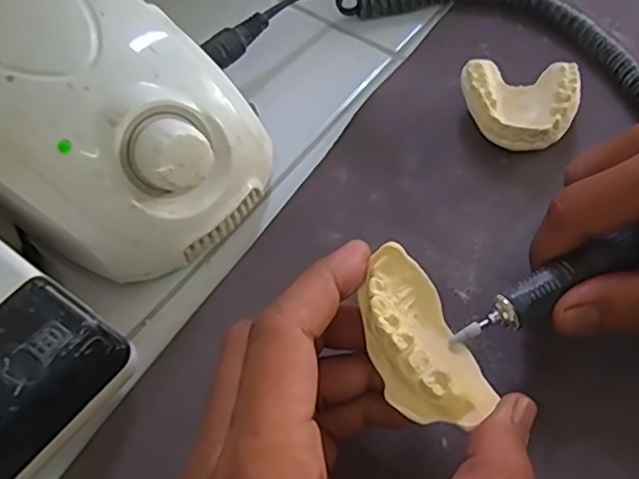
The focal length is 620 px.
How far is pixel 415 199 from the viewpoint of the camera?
1.015 feet

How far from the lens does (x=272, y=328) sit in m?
0.194

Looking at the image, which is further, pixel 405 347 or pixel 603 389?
pixel 603 389

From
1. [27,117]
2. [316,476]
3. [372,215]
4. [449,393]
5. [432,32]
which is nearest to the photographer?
[316,476]

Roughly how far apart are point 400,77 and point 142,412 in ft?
0.720

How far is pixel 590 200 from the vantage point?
21.8cm

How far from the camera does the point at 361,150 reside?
1.079 feet

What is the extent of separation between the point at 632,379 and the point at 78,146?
245 mm

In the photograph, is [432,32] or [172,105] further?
[432,32]

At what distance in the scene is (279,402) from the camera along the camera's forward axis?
7.10 inches

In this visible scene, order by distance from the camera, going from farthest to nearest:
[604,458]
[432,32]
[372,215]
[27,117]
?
[432,32], [372,215], [27,117], [604,458]

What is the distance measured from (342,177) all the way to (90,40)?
0.123 m

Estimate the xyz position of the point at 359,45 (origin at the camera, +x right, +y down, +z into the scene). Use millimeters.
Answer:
(26, -115, 376)

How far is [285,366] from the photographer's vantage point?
0.187 metres

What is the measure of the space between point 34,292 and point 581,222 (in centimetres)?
19.7

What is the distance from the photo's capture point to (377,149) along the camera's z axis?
0.328 meters

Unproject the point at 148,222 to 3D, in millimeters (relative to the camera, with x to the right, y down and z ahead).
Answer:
(-69, -7, 279)

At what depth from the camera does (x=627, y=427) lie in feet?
0.773

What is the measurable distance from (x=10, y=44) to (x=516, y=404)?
0.242m

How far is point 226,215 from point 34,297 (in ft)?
0.292

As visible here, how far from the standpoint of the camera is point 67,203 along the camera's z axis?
10.75 inches

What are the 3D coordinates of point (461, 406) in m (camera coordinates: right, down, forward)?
(0.050, 0.059, 0.209)

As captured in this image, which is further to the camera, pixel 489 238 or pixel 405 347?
pixel 489 238
